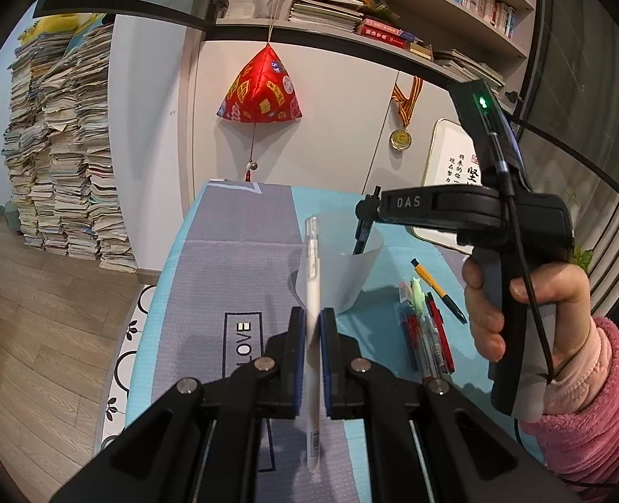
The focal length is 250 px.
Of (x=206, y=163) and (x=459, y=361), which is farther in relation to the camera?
(x=206, y=163)

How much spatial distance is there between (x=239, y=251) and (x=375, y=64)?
0.58 m

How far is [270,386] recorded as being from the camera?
0.07 m

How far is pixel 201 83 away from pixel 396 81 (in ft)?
1.68

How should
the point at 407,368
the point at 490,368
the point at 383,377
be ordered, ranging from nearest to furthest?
the point at 383,377 → the point at 490,368 → the point at 407,368

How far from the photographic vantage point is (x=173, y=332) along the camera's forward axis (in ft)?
0.70

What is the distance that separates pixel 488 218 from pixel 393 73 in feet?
2.10

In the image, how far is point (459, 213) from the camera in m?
0.10

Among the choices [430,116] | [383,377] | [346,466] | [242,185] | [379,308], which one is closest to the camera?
[383,377]

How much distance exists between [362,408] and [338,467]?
0.15 m

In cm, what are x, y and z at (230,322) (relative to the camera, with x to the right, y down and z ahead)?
(-8.2, 7.3, 24.2)

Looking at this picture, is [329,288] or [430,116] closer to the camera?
[329,288]

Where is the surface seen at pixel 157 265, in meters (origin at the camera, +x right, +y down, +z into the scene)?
(-0.557, 0.050, 0.800)

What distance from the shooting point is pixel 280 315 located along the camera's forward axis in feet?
0.87

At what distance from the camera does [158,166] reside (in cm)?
56.7

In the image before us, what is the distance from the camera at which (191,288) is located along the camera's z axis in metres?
0.26

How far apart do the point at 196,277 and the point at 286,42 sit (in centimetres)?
59.1

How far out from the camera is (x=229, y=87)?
514 millimetres

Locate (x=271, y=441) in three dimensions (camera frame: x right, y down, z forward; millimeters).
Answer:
(-31, 152, 158)

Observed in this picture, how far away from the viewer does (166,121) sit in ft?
1.61

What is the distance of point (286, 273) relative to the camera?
0.31 metres

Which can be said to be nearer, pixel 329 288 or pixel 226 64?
pixel 329 288

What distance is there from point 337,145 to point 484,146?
0.60 m
